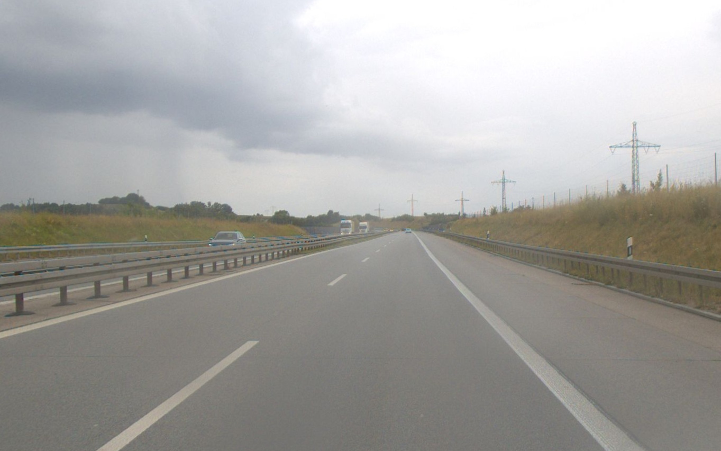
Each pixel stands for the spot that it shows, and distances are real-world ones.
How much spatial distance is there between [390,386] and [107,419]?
8.82ft

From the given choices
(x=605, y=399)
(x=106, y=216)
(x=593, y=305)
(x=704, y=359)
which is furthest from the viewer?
(x=106, y=216)

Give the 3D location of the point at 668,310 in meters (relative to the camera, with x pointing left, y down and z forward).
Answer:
(-6.02, 1.60, 16.33)

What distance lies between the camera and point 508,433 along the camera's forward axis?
641 centimetres

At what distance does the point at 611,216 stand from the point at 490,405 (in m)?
31.9

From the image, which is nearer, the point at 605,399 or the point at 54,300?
the point at 605,399

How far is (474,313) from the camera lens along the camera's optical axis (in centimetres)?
1581

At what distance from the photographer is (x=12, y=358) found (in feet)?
34.1

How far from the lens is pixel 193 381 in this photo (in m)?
8.70

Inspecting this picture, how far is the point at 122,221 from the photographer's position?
247 ft

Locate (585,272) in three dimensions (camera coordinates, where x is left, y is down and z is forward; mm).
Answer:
(-7338, 1461, 27409)

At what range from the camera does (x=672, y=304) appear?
17.7 meters

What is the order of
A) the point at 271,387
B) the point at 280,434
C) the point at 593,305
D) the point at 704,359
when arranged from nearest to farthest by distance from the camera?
the point at 280,434 → the point at 271,387 → the point at 704,359 → the point at 593,305

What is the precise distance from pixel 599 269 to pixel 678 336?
14003mm

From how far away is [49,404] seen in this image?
25.1 feet

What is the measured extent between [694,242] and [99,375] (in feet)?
61.5

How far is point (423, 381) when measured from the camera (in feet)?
28.3

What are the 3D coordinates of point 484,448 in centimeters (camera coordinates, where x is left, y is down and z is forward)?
(-88, 150, 598)

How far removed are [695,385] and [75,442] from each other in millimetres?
5741

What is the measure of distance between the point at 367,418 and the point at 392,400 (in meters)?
0.75

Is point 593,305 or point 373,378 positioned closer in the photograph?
point 373,378

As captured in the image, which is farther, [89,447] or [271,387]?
[271,387]

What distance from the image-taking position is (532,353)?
35.0 ft
